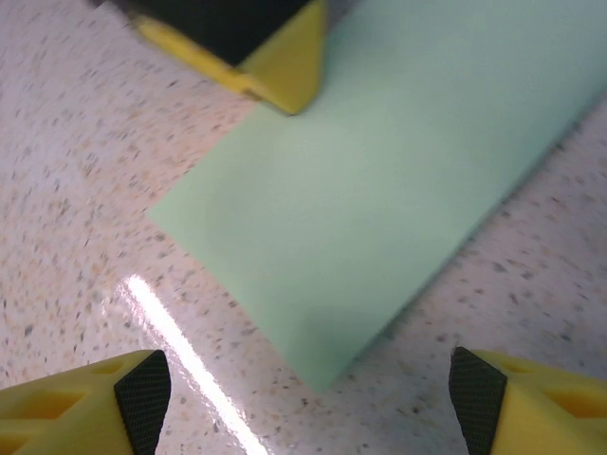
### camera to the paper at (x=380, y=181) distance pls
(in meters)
~0.154 m

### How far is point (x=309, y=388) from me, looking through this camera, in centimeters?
~14.1 cm

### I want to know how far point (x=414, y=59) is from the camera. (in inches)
~6.4 in

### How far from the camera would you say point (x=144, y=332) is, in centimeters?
~15.6 cm

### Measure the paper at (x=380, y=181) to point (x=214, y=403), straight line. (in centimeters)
~11.1 cm

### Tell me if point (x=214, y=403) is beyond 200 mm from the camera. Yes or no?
no

